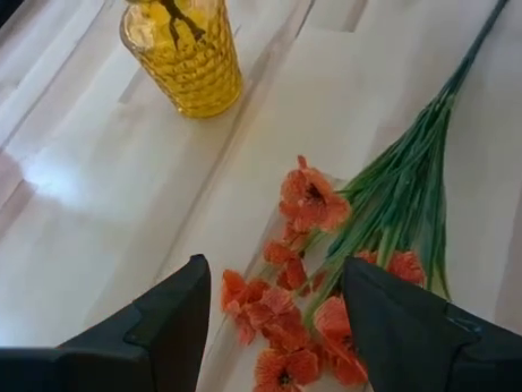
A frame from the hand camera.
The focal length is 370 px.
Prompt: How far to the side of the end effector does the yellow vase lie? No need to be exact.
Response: 5 cm to the left

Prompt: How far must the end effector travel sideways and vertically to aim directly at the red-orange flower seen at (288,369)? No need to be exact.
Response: 1 cm to the right, then 9 cm down

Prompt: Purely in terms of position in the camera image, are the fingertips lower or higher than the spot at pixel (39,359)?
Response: higher

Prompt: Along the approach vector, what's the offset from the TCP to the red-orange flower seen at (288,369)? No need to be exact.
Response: 5 cm

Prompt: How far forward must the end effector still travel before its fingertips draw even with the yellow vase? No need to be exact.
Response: 15 cm

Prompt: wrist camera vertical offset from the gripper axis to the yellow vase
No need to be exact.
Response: 8 cm up

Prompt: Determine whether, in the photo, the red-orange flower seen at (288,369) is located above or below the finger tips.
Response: below

